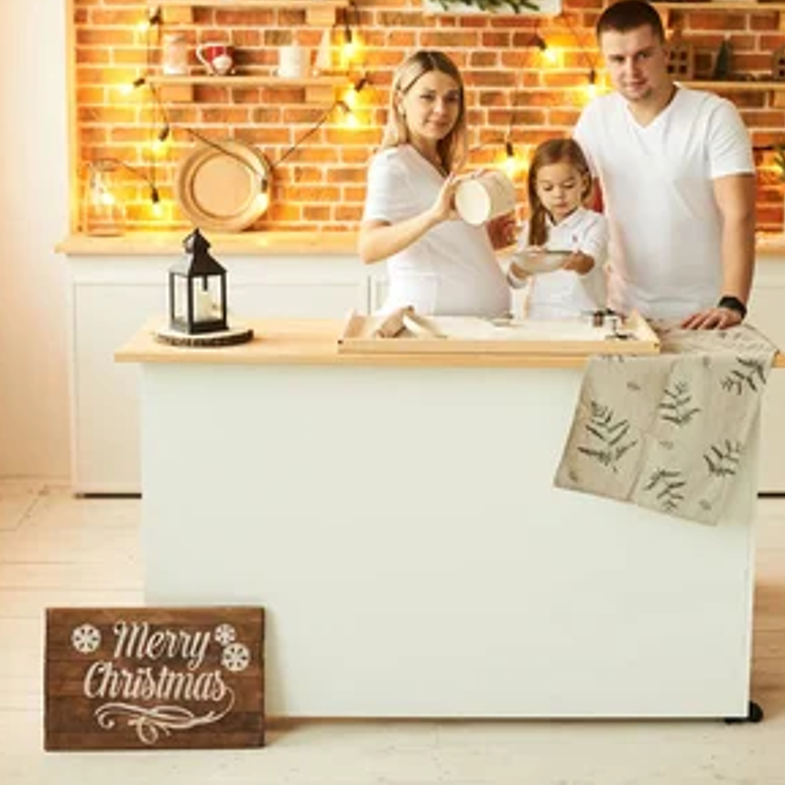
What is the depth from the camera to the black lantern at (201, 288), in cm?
361.1
